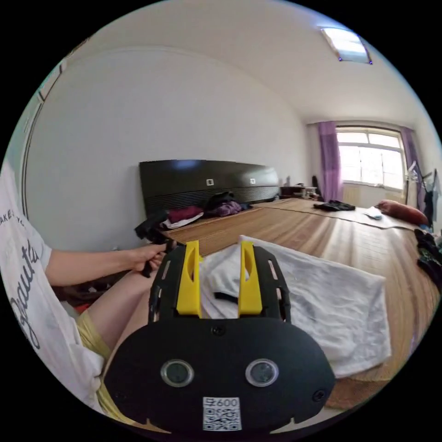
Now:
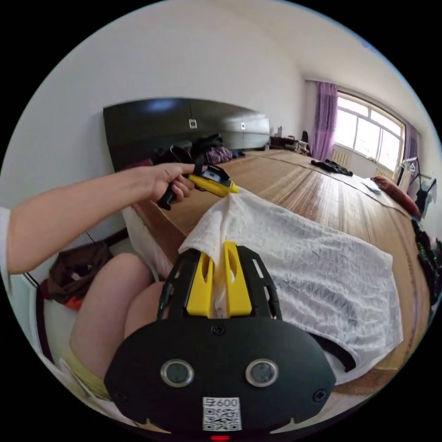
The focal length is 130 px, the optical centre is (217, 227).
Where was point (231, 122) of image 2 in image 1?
[243, 178]
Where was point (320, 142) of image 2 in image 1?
[329, 184]
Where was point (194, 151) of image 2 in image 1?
[209, 206]
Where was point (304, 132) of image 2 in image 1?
[313, 177]
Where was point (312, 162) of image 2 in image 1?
[314, 206]
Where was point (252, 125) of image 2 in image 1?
[261, 179]
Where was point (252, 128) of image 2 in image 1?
[262, 181]
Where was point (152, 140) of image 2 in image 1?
[176, 194]
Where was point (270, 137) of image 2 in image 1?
[280, 188]
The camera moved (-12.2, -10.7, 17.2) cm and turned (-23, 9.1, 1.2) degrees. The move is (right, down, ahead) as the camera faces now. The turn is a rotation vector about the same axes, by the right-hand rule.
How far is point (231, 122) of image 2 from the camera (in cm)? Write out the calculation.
Same point in image 1: (243, 178)
Lens distortion: too large to triangulate
Depth by eye ≈ 179.4 cm
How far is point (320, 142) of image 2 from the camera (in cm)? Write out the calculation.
Same point in image 1: (329, 184)
Lens distortion: too large to triangulate
Depth by eye ≈ 369.6 cm
